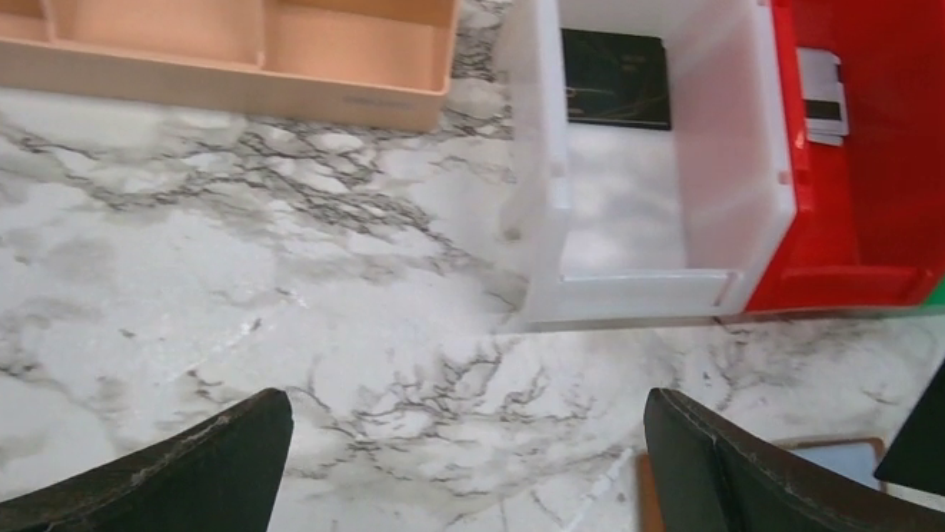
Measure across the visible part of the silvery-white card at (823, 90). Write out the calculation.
Real size ≈ 6.1 cm
Edges: (818, 51), (830, 145)
Size in pixels = √((830 − 818)² + (145 − 51)²) = 95 px
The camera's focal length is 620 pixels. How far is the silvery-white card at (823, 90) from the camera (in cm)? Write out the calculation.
Depth = focal length × real size ÷ size in pixels = 620 × 6.1 ÷ 95 = 39.8 cm
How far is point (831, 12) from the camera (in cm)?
36.7
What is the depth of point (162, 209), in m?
0.289
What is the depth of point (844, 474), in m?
0.364
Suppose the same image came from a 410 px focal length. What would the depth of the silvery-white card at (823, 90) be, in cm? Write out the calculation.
Depth = focal length × real size ÷ size in pixels = 410 × 6.1 ÷ 95 = 26.3 cm
